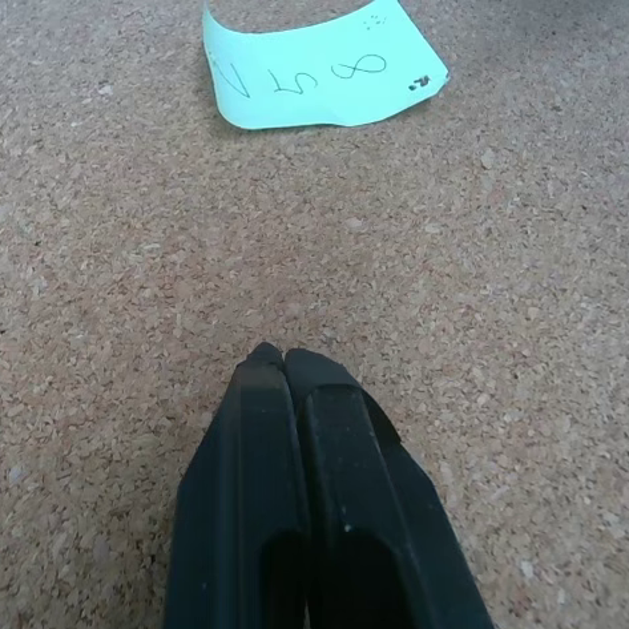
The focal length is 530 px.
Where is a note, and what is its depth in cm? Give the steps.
Location: (319, 67)
Edges: (208, 66), (442, 63)
Span in the image = √((442 − 208)² + (66 − 63)²) = 234 px
Real span ≈ 7.2 cm
Depth = focal length × real span / span in the image = 530 × 7.2 / 234 = 16.3 cm
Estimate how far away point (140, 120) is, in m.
0.147
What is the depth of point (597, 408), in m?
0.103
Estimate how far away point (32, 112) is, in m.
0.148
